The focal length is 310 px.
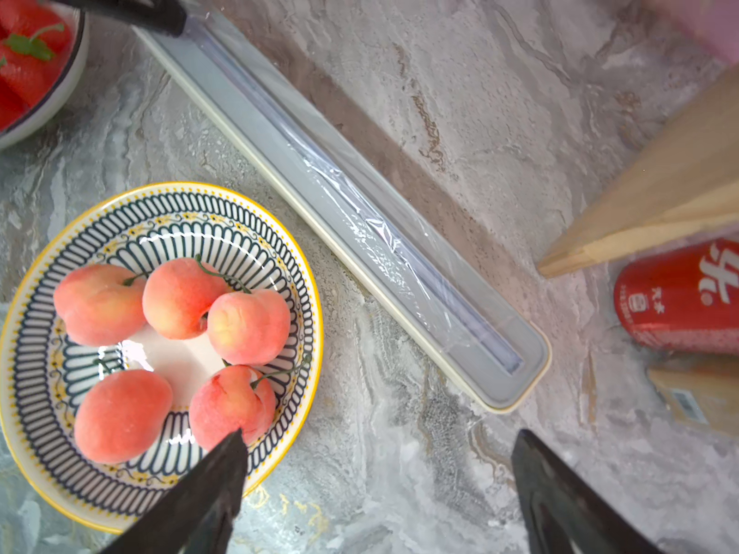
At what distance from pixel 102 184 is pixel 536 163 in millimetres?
365

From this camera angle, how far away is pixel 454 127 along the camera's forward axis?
266 mm

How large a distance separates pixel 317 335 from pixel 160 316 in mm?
96

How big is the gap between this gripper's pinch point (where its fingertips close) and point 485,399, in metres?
0.101

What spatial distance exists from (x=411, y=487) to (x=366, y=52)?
1.102ft

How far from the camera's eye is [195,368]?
0.234 m

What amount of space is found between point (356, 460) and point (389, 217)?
0.162m

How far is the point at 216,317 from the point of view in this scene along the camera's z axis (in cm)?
18.9

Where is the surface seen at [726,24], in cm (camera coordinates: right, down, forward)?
(31.7, -21.0, 26.5)

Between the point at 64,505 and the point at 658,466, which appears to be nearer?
the point at 64,505

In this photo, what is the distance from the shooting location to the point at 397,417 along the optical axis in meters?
0.229

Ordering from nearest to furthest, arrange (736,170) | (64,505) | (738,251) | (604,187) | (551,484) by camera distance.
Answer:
(551,484)
(736,170)
(738,251)
(64,505)
(604,187)

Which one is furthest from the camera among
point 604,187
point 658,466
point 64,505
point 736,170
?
point 604,187

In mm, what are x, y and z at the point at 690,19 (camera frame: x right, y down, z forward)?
(298, -223, 278)

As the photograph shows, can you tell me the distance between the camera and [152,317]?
0.639ft

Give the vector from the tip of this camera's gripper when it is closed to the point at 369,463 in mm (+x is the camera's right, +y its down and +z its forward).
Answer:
(-2, 75, 129)

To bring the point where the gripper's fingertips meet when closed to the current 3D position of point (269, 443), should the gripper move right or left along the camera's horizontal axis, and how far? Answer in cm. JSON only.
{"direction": "left", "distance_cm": 6.7}

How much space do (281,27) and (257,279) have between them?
0.220 m

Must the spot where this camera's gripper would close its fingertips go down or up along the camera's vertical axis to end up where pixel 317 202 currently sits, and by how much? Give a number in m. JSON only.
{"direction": "up", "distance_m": 0.092}

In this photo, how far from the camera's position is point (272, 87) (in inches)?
8.06

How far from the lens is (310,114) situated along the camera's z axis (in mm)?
202

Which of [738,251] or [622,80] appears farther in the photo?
[622,80]

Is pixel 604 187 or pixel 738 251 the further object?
pixel 604 187

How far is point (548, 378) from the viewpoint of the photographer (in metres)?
0.233

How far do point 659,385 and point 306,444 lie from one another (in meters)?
0.256

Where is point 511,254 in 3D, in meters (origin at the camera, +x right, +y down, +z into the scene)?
(0.115, -0.017, 0.248)

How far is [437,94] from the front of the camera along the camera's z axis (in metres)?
0.272
